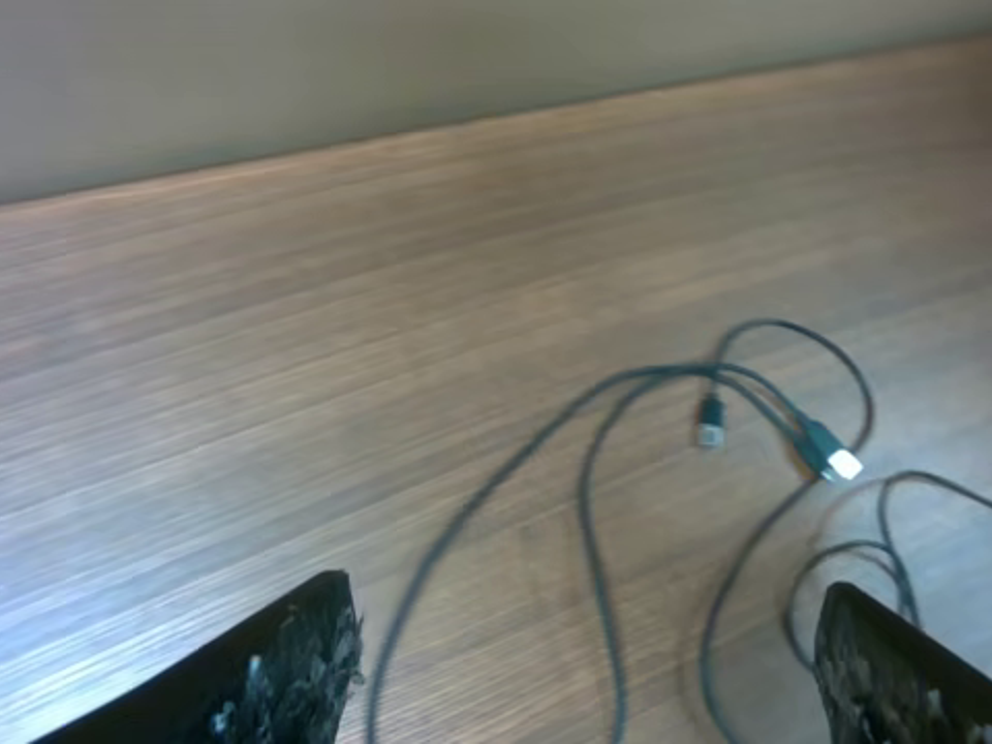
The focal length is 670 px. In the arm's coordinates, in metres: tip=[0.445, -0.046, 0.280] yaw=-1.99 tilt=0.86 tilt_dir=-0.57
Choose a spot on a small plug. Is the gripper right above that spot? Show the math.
Small plug: pixel (711, 406)
Spot straight below the gripper: (500, 638)
Error right in the picture ≈ 0.126 m
Error up in the picture ≈ 0.142 m
Picture right, in the arm's axes = (cos(yaw), sin(yaw)) = (cos(-1.99), sin(-1.99)) = (-0.407, -0.913)
Picture up, in the arm's axes = (-sin(yaw), cos(yaw)) = (0.913, -0.407)
Move = error right * picture right + error up * picture up = 0.126 * (-0.407, -0.913) + 0.142 * (0.913, -0.407) = (0.078, -0.173) m
Target = tip + move = (0.445, -0.046) + (0.078, -0.173) = (0.523, -0.219) m
Distance to move = sqrt(0.078^2 + (-0.173)^2) = 0.190 m
Lined up (within 0.02 m)? 0.190 >= 0.02, so no
